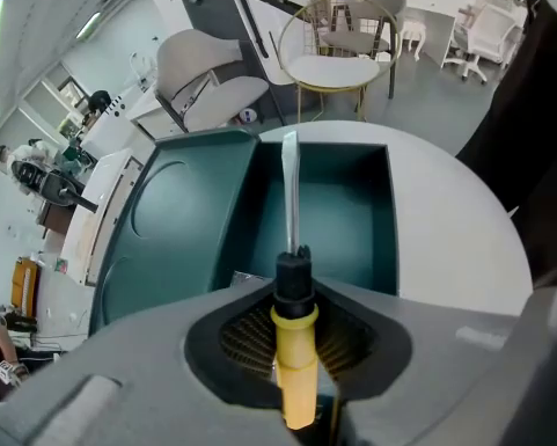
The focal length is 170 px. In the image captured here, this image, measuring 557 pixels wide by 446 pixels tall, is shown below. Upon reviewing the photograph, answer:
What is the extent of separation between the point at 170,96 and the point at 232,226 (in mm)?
966

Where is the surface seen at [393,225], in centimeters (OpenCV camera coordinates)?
(7.6, 0.4, 10.3)

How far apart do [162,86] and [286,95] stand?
0.763 meters

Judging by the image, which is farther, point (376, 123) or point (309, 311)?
point (376, 123)

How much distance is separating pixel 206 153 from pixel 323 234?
0.464 feet

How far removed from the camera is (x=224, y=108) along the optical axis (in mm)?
684

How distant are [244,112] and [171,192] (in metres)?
1.275

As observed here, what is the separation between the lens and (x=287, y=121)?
111.7 centimetres

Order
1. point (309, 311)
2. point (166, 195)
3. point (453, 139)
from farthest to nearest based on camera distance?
point (453, 139) → point (166, 195) → point (309, 311)

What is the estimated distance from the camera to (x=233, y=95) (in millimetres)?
705

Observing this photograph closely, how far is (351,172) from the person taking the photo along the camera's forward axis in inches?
6.29

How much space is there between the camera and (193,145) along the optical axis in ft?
0.553

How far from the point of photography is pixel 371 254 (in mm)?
149

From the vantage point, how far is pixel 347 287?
3.19 inches

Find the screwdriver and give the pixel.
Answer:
[293, 357]

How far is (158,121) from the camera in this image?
2118 mm

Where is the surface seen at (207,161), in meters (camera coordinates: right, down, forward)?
(-0.069, -0.057, 0.156)
